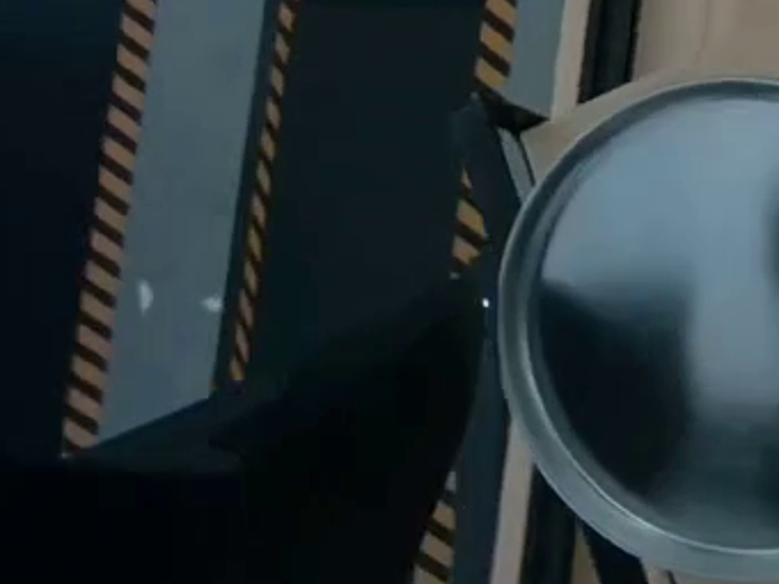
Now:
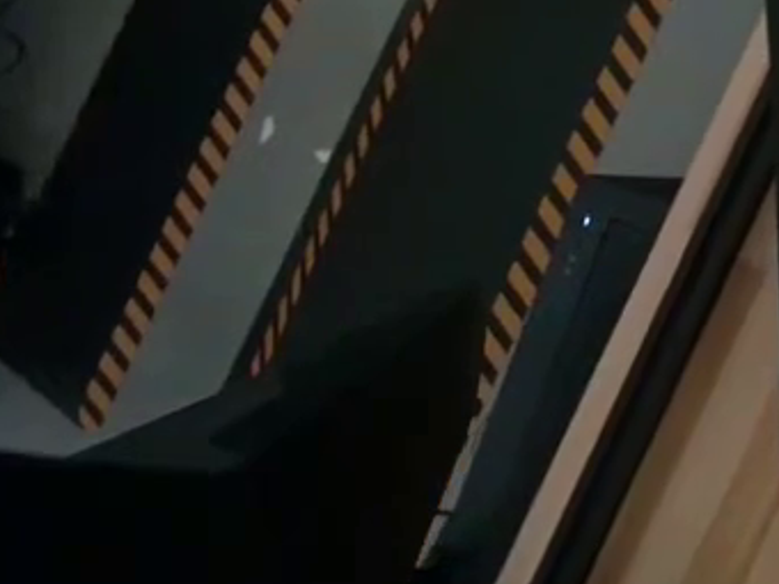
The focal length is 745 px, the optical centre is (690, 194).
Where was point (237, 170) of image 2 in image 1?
[125, 348]
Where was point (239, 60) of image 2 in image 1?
[89, 234]
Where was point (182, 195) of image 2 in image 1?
[72, 391]
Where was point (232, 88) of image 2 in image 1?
[91, 264]
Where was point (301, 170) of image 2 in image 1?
[194, 327]
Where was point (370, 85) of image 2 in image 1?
[239, 217]
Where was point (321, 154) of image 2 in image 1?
[211, 303]
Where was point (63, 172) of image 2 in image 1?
out of view
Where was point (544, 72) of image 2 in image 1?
[410, 151]
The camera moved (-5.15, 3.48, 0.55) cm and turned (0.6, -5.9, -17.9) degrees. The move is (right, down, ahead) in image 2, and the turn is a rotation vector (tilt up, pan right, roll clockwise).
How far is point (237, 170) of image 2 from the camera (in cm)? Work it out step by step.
In image 1: (125, 348)
Lens distortion: too large to triangulate
Depth ≈ 158.8 cm
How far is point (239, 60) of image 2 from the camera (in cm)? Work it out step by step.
In image 1: (89, 234)
Lens distortion: too large to triangulate
Depth ≈ 164.3 cm
